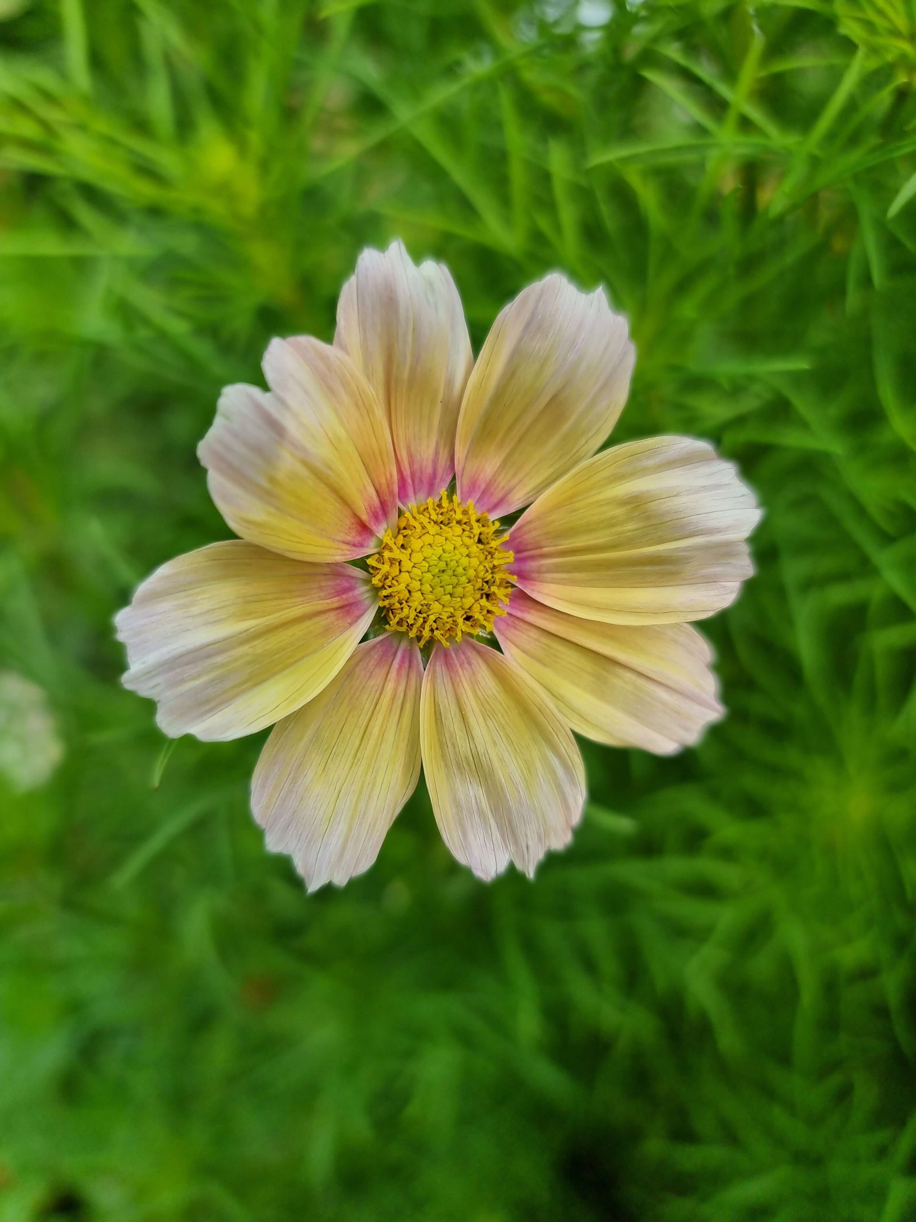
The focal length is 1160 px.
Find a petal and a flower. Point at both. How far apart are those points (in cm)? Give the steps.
Petal: at (409, 360), depth ≈ 11.4 cm
Flower: at (444, 574), depth ≈ 12.3 cm
Difference in the image plane ≈ 2.1 cm
Depth difference = 12.3 − 11.4 = 0.9 cm
Distance = √(difference in the image plane² + depth difference²) = √(2.1² + 0.9²) = 2.3 cm
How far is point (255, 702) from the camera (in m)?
0.111
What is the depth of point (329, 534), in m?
0.116
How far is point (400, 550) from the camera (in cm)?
12.4
